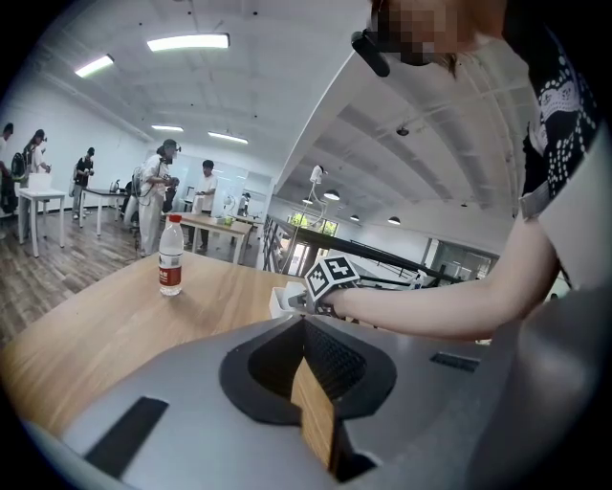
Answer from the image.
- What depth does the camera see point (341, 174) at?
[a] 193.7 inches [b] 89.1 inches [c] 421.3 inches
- a
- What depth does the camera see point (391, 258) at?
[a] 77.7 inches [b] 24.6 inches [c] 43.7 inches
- c
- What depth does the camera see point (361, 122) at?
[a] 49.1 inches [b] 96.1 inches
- b
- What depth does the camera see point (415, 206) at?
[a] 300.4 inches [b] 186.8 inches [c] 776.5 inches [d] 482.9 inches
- b
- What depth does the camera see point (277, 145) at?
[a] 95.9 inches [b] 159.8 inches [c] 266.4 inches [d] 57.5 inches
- b
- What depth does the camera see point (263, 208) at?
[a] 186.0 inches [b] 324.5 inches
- a
